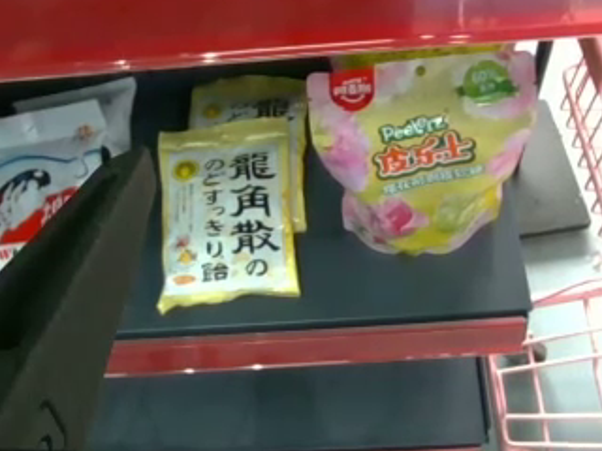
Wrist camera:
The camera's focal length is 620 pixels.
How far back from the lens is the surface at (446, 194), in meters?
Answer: around 0.507 m
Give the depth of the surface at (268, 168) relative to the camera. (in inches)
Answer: around 24.1 in
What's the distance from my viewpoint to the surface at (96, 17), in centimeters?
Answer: around 20.7 cm
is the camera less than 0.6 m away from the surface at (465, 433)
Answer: no
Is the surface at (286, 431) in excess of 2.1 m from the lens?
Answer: no
